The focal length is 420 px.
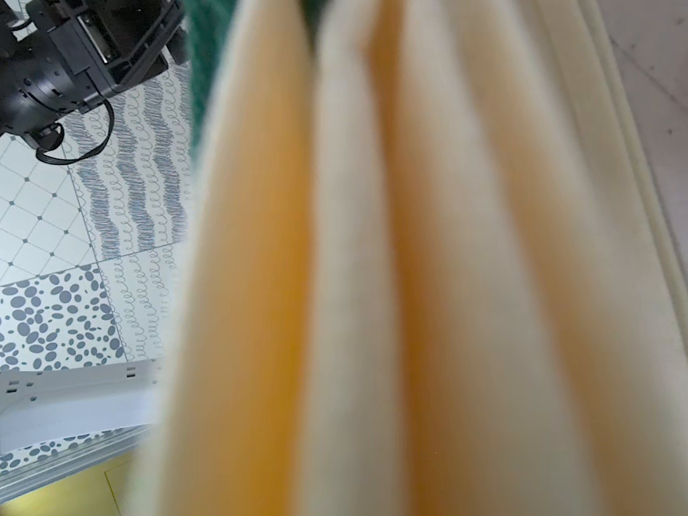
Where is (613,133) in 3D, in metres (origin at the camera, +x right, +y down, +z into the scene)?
(0.081, -0.035, 0.122)

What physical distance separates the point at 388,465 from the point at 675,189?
0.345ft

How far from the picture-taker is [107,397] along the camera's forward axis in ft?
1.439

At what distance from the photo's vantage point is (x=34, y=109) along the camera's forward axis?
0.304m

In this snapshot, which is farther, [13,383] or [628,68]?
[13,383]

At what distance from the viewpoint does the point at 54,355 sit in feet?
2.416

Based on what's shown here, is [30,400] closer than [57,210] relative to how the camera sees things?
Yes

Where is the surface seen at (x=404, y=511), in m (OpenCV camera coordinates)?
(0.011, 0.041, 0.078)

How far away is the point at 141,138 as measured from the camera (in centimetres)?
67.3

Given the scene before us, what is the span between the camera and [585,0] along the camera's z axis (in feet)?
0.389

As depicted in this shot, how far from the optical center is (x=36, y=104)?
0.301m

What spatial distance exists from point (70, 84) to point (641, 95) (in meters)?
0.336

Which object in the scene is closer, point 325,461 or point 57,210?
point 325,461

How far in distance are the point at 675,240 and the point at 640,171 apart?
21 mm

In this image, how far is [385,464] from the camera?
82 mm

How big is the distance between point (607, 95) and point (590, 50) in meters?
0.014

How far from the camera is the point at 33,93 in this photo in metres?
0.295
